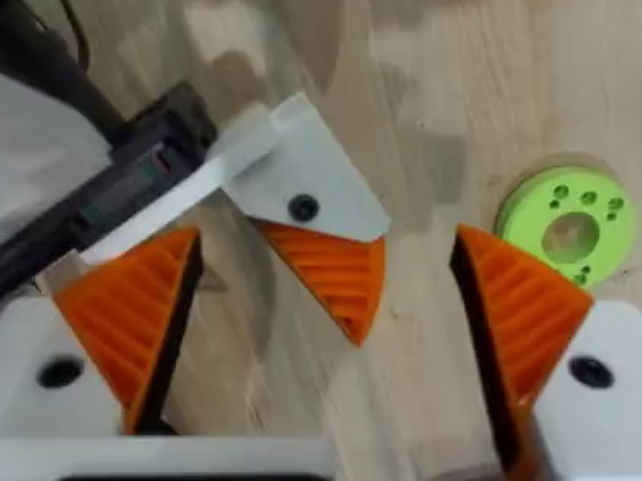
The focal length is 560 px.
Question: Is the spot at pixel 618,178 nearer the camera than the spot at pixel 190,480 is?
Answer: no

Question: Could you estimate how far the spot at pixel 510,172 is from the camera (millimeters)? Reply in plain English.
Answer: Maybe 365mm.

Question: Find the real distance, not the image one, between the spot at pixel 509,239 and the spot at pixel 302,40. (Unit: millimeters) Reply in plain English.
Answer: I'd say 180mm.

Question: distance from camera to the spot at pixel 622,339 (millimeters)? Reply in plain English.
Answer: Somewhere near 124mm.

